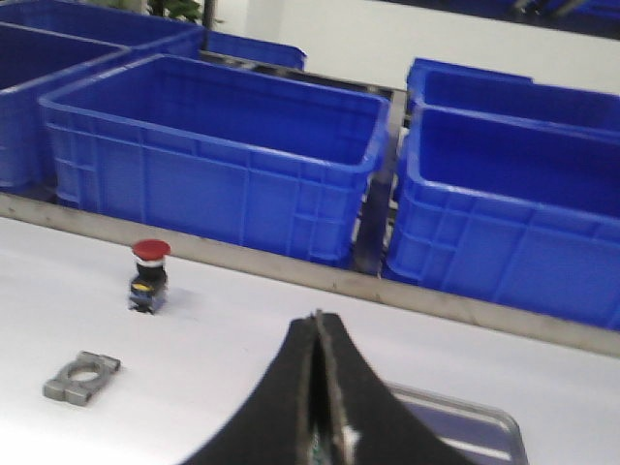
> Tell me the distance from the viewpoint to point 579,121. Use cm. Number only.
104.6
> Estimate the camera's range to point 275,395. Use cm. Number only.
7.9
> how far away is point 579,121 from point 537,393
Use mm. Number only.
756
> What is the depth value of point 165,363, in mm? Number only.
460
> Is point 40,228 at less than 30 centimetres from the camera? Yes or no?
No
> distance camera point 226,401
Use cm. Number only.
42.9
